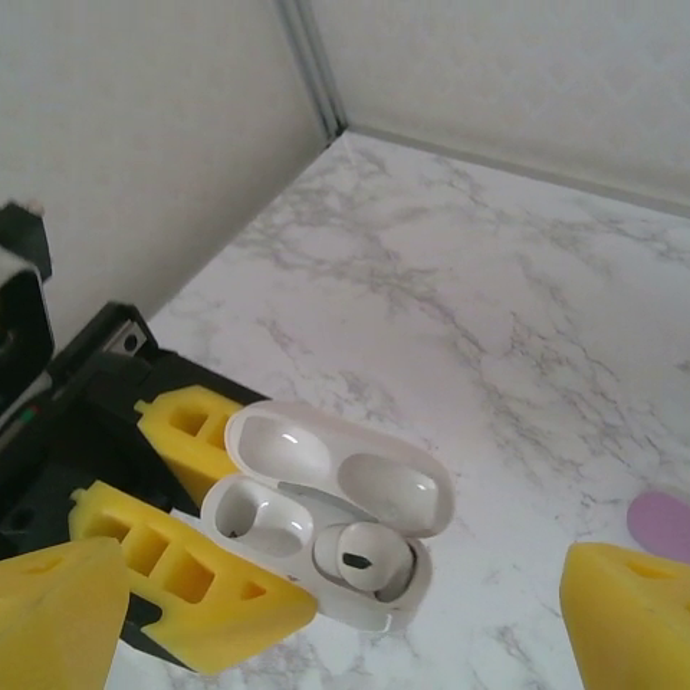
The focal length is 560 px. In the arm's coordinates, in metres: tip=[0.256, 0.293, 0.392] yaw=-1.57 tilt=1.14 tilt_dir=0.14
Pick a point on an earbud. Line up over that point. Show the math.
Earbud: pixel (367, 554)
Going straight down, the gripper lands at: (407, 621)
Offset right in the image ≈ -0.006 m
Offset up in the image ≈ 0.013 m
Image right, in the arm's axes = (cos(yaw), sin(yaw)) = (cos(-1.57), sin(-1.57)) = (0.001, -1.000)
Image up, in the arm's axes = (-sin(yaw), cos(yaw)) = (1.000, 0.001)
Move = offset right × image right + offset up × image up = -0.006 × (0.001, -1.000) + 0.013 × (1.000, 0.001) = (0.013, 0.006) m
New position = tip + move = (0.256, 0.293) + (0.013, 0.006) = (0.269, 0.299) m
Length of the move = √(0.013² + 0.006²) = 0.014 m
Already lined up (within 0.02 m)? 0.014 < 0.02, so yes
